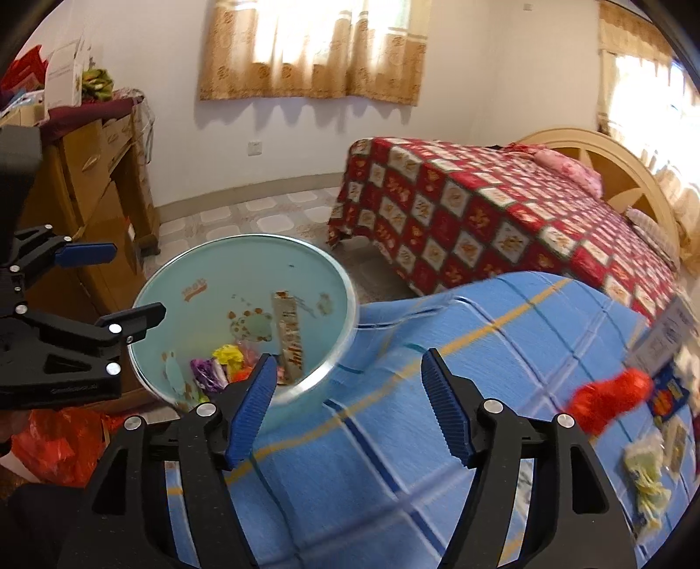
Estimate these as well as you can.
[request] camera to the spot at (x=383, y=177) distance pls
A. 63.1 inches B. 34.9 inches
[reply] B
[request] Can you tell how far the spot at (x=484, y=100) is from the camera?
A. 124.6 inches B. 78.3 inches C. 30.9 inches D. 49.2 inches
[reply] B
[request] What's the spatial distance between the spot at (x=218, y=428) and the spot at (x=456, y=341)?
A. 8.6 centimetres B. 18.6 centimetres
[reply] B
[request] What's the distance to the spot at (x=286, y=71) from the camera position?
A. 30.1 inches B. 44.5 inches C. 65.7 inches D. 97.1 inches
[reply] B
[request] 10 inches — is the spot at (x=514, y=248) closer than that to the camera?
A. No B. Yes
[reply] A
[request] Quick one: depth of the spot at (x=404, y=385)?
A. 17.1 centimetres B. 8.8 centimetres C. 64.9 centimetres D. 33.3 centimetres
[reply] A
